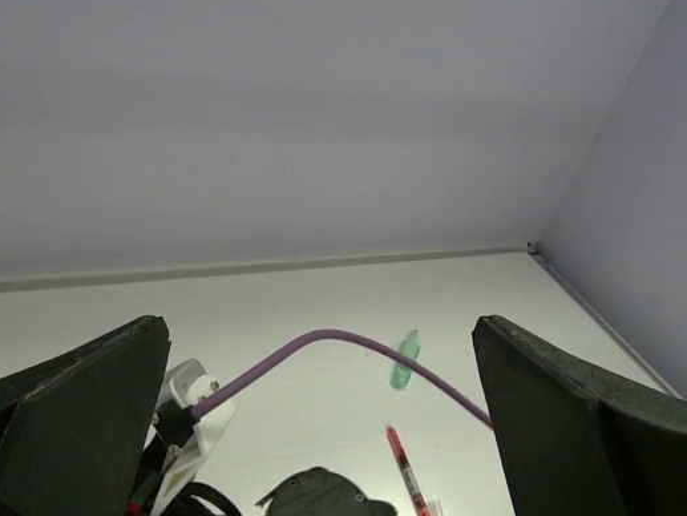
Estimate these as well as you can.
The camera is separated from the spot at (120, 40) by 0.580 metres.
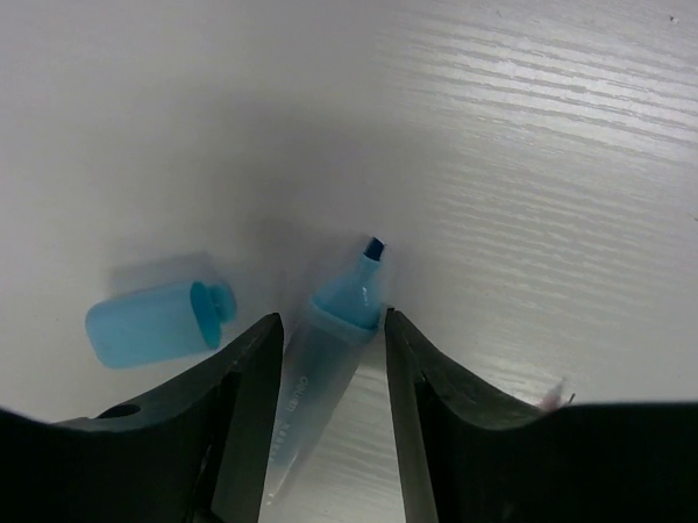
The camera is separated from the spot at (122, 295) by 0.158 metres.
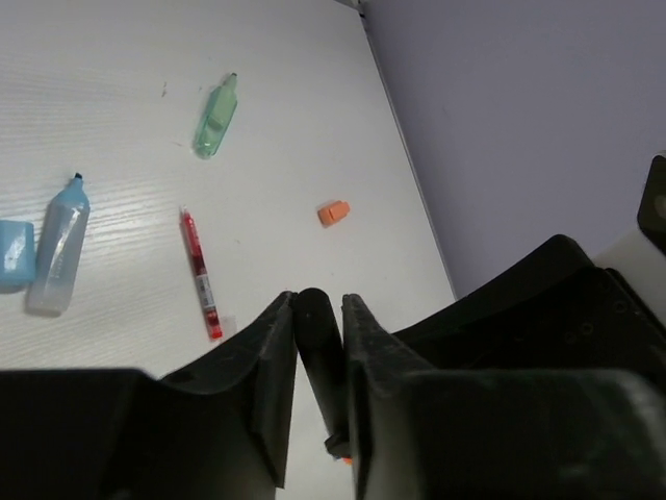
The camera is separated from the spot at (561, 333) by 0.167 metres.
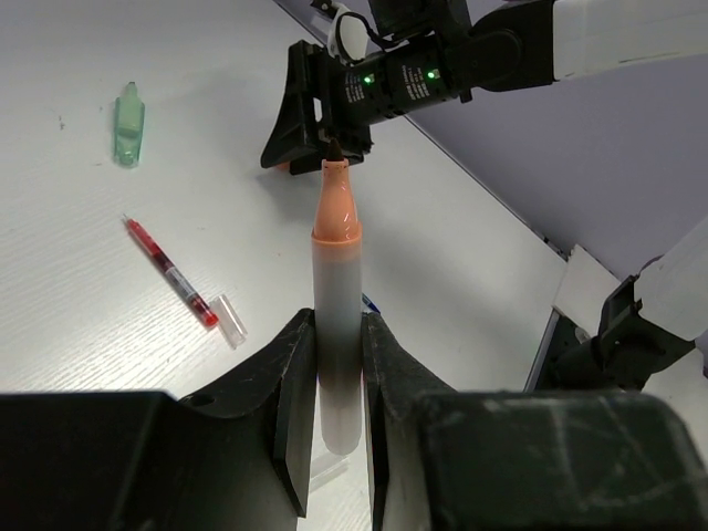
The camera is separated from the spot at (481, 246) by 0.591 metres.
